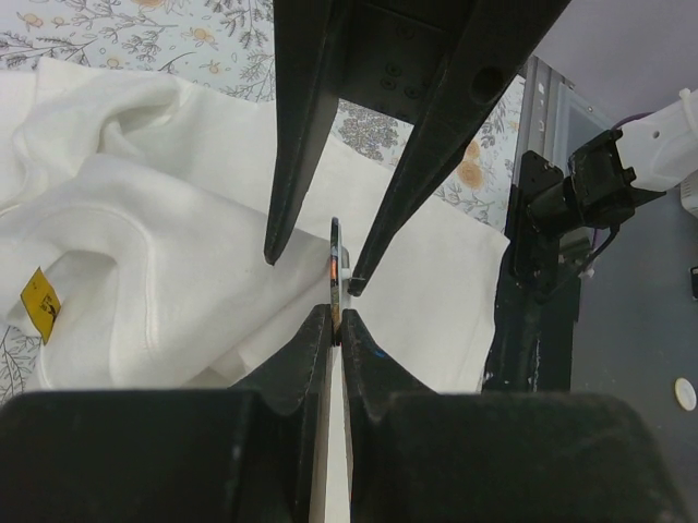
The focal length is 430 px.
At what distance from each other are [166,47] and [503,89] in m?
0.394

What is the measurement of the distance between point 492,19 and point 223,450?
11.6 centimetres

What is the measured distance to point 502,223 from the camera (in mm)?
526

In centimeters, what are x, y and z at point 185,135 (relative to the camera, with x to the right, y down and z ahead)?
(-13.9, -11.7, 38.2)

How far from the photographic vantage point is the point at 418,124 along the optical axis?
0.417 ft

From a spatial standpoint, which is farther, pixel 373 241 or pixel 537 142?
pixel 537 142

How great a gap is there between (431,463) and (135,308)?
21.0cm

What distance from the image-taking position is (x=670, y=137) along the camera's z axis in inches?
15.07

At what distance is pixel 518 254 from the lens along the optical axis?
51.0cm

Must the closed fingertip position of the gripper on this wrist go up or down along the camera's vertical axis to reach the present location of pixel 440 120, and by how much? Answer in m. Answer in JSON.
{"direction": "up", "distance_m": 0.060}

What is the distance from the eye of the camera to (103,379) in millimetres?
207

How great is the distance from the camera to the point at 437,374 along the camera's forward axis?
418 millimetres

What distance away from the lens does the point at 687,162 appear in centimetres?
38.3

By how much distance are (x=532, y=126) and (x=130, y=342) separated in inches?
24.03

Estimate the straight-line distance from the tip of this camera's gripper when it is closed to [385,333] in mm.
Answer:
267

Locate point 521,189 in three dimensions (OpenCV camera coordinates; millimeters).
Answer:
(236, -99, 553)

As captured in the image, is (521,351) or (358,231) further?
(521,351)

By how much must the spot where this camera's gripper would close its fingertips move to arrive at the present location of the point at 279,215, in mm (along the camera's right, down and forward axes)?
(-19, -35, -4)

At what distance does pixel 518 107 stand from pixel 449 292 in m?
0.339

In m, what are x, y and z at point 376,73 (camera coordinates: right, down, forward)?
(0.014, -0.073, 0.161)

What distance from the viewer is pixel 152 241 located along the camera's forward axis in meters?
0.223

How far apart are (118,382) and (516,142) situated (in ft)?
1.866

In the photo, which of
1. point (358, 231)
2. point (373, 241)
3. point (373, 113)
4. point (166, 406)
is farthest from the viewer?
point (373, 113)

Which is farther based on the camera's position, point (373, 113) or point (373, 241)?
point (373, 113)

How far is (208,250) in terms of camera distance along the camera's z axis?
20.9 cm

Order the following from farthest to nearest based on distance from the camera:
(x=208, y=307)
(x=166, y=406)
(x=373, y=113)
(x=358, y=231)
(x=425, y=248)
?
(x=373, y=113) → (x=425, y=248) → (x=358, y=231) → (x=208, y=307) → (x=166, y=406)

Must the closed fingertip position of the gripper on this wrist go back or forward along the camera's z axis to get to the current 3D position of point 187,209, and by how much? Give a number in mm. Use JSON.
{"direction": "forward", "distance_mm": 74}
